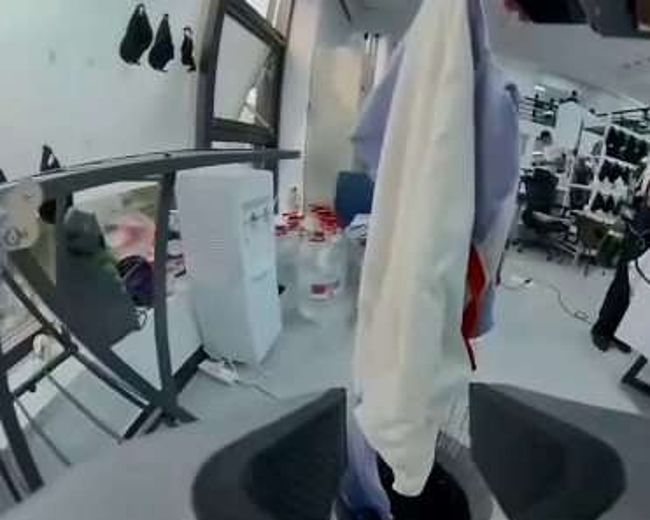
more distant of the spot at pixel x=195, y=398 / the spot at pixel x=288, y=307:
spot at pixel x=288, y=307
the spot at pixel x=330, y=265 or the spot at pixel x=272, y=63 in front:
spot at pixel x=330, y=265
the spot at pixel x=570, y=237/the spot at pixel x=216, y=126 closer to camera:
spot at pixel x=216, y=126
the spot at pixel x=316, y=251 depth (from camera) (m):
1.4
